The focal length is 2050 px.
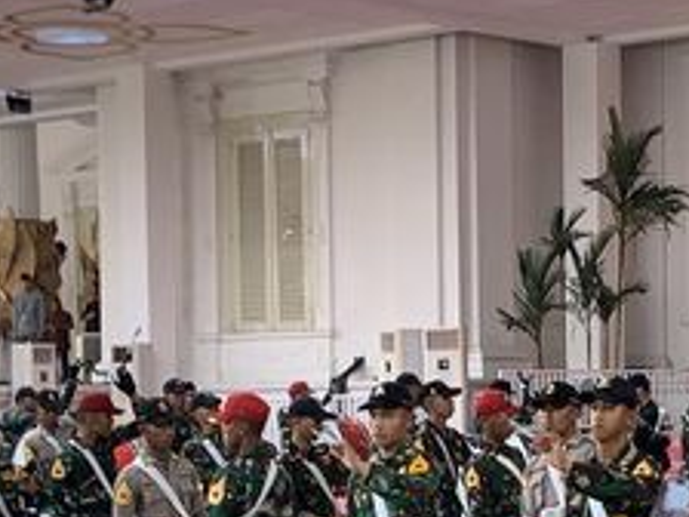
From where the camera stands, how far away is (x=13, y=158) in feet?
103

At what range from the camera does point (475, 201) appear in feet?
81.8

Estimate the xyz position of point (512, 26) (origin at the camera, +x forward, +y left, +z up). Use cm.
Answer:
(2456, -199, 276)

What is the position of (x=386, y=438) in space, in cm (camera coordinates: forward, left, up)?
(898, -18, -79)

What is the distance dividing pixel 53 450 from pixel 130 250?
1386cm

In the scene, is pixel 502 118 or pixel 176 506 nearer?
pixel 176 506

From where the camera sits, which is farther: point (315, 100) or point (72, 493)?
point (315, 100)

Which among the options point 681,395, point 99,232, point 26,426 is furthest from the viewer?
point 99,232

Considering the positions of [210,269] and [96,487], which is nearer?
[96,487]

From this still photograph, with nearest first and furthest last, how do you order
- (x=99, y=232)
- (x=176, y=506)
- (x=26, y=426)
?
(x=176, y=506)
(x=26, y=426)
(x=99, y=232)

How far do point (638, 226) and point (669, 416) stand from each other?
8.99 ft

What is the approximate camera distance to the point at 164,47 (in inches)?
1024

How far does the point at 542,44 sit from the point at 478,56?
1092 millimetres

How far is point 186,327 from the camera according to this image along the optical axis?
27.6 metres

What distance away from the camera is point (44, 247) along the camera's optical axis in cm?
3072

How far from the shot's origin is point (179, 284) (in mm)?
27541

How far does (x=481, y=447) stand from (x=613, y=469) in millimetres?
4536

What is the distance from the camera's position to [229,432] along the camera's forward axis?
9282 millimetres

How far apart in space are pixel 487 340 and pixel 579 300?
128 centimetres

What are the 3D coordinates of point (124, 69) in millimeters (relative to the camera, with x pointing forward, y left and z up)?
(27321, 2918, 2505)

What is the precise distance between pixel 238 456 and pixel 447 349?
14.4 meters

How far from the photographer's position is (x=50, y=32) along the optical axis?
24336 millimetres

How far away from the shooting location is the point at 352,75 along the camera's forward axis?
1022 inches
